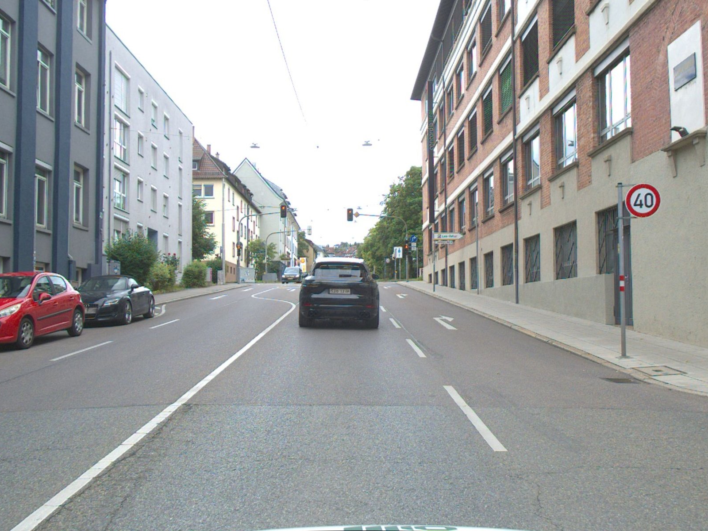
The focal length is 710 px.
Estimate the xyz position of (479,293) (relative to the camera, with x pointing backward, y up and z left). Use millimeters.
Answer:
(-35288, -1313, -6243)

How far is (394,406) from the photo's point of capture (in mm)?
7942

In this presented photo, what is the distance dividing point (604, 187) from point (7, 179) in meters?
17.4

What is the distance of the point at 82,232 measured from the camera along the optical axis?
28032 millimetres

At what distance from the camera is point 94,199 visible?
96.3 ft

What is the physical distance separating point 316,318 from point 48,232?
12.6 metres

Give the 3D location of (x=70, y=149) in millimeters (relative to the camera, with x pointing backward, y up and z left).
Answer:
(-26424, 4065, 10446)

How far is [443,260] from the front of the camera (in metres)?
49.5

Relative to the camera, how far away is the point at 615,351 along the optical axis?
13.3 m

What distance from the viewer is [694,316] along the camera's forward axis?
13.7 m

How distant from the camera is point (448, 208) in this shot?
46.8m

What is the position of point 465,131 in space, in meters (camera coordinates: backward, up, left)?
(-39.73, 7.14, -6.21)

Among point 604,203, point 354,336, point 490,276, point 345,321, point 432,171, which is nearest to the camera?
point 354,336

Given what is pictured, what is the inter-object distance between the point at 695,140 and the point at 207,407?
34.3ft

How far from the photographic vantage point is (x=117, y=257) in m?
35.4

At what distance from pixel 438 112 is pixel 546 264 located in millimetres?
29914

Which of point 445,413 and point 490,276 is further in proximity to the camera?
point 490,276

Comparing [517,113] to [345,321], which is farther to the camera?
[517,113]

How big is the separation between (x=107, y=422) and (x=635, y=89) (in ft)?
45.8

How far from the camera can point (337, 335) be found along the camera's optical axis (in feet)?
51.6

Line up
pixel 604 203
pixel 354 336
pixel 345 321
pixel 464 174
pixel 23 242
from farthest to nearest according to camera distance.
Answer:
pixel 464 174 → pixel 23 242 → pixel 604 203 → pixel 345 321 → pixel 354 336

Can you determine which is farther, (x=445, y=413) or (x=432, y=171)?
(x=432, y=171)

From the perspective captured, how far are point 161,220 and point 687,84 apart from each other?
134ft
